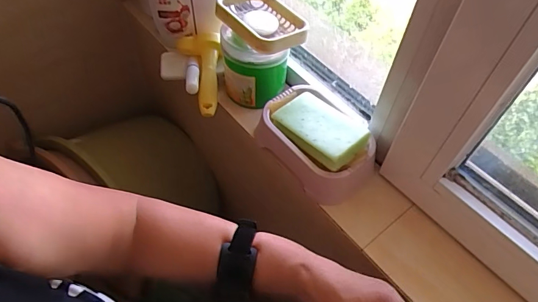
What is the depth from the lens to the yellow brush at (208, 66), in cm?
58.2
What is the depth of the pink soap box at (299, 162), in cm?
52.1
